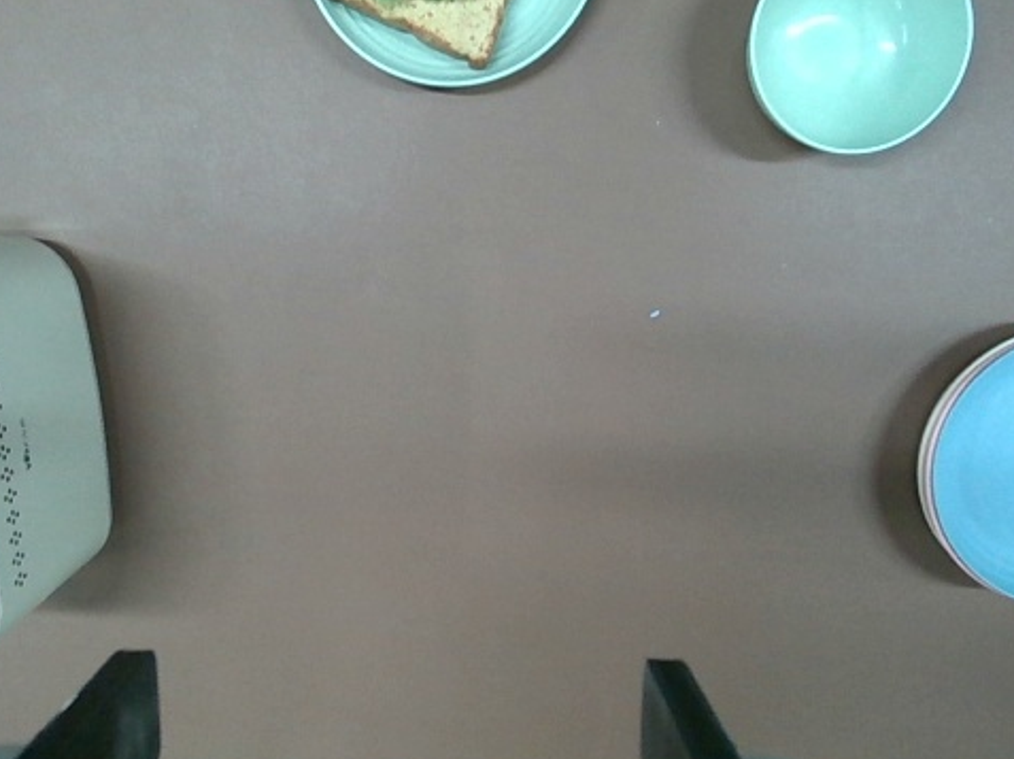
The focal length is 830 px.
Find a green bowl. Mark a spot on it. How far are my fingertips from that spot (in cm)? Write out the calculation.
Where the fingertips would meet: at (401, 703), depth ~ 16.4 cm
Green bowl: at (864, 22), depth ~ 53.1 cm
Forward = object depth - fingertip depth = 53.1 - 16.4 = 36.7 cm
Right of the fingertips ~ 27.7 cm
Down from the fingertips ~ -30.3 cm
Total distance = sqrt(forward**2 + right**2 + down**2) = sqrt(36.7**2 + 27.7**2 + (-30.3)**2) = 55.1 cm
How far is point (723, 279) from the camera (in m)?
0.583
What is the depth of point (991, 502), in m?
0.593
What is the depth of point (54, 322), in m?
0.547
